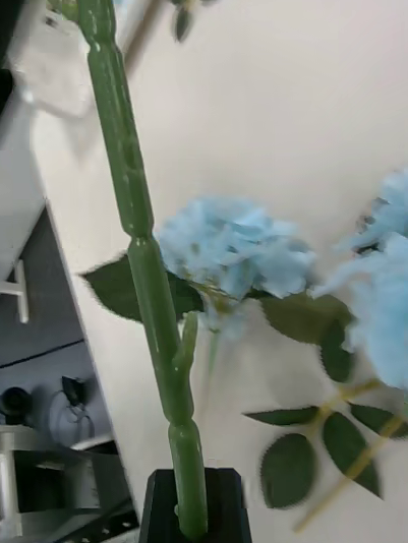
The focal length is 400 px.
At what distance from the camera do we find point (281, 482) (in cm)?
30.8

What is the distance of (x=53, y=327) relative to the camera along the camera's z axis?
2.630 meters

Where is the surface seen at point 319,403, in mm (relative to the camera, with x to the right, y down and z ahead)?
(89, 101, 308)

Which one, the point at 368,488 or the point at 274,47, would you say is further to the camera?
the point at 274,47

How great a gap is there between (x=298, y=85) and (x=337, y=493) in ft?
1.132

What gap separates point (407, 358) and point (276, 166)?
9.95 inches

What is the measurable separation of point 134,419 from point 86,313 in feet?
0.672

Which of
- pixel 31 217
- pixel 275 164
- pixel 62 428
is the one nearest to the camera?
pixel 275 164

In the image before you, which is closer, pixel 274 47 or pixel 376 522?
pixel 376 522

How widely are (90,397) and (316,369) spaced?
6.610 ft

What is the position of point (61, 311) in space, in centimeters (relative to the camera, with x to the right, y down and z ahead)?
(-93.1, 26.4, 256.9)

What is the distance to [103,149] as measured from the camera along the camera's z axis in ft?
2.205

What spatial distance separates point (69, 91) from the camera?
28.92 inches

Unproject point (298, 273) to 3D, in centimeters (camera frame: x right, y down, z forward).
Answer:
(6.9, 0.1, 29.5)

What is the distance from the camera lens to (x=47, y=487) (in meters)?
0.618

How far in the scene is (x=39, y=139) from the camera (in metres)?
0.948

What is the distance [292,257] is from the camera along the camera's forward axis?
30.5 cm

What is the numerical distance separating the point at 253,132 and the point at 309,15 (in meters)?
0.114

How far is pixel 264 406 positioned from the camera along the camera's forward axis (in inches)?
13.58

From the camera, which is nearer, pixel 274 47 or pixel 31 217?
pixel 274 47

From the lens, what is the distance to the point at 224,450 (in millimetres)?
370

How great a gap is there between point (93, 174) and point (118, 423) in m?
0.413

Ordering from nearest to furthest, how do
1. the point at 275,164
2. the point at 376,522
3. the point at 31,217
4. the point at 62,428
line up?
the point at 376,522, the point at 275,164, the point at 62,428, the point at 31,217
